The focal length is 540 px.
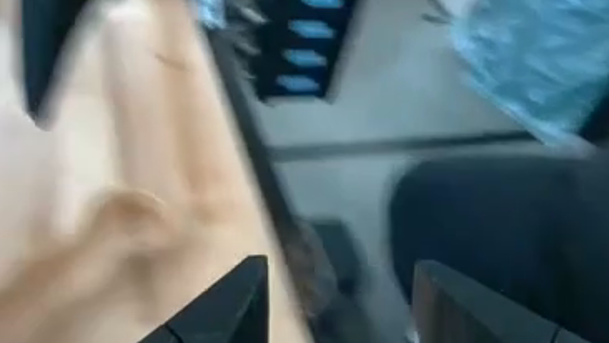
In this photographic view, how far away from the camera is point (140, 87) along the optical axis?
452 mm

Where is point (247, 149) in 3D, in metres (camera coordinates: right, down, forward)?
(-0.045, -0.017, 0.424)

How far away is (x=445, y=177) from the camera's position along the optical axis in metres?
0.812

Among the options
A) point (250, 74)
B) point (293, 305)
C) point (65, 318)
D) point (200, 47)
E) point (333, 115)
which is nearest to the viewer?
point (65, 318)

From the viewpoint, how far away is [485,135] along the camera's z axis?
78.44 inches

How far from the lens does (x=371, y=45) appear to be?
228.7cm

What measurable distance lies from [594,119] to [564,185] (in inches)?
56.05

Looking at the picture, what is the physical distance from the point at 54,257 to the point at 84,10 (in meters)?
0.165

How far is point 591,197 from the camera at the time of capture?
67.5cm

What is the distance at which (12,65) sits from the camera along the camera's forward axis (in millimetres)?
439

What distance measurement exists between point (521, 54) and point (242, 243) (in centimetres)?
195.6

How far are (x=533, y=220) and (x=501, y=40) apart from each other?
1568mm

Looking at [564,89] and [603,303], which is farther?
[564,89]

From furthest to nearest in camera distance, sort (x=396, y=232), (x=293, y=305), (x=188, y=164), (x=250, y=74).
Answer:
(x=396, y=232) → (x=250, y=74) → (x=188, y=164) → (x=293, y=305)

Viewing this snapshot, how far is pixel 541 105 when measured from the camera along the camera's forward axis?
2.049 metres

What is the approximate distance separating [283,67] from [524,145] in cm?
153.2

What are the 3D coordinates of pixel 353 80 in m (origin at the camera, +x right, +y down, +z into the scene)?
(0.185, -0.344, 2.075)

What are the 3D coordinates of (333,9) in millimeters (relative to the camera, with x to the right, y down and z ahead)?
(36, -202, 683)

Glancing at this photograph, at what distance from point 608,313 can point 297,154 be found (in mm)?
1191

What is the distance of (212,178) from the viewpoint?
1.294 ft

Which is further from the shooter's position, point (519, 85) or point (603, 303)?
point (519, 85)

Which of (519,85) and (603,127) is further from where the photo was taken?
(519,85)

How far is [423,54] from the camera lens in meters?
2.332
